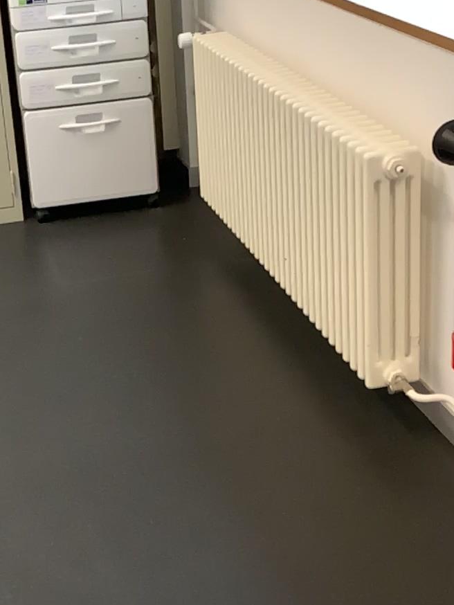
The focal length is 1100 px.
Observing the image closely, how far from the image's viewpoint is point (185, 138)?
14.0 feet

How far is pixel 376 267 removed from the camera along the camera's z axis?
8.66 feet

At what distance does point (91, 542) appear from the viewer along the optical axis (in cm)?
242

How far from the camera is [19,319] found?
11.1 ft

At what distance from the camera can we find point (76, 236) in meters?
3.98

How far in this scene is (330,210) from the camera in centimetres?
280

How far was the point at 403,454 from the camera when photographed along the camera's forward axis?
8.76 feet

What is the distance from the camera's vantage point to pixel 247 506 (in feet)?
8.25

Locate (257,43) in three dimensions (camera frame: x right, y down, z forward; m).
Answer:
(0.10, -0.82, 3.49)

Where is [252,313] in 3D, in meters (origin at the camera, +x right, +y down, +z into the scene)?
(0.08, 0.03, 3.35)

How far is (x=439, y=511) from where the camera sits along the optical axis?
2.47 m
